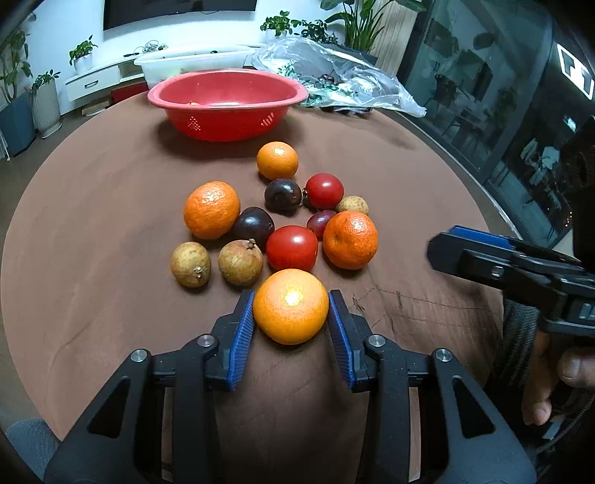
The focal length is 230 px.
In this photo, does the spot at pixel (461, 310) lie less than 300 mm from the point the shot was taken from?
Yes.
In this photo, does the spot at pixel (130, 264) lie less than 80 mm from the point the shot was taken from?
No.
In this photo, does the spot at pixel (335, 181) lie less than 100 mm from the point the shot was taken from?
No.
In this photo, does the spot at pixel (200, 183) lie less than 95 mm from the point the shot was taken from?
No.
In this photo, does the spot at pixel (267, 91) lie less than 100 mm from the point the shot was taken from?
No.
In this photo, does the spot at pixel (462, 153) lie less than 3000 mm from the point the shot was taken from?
Yes.
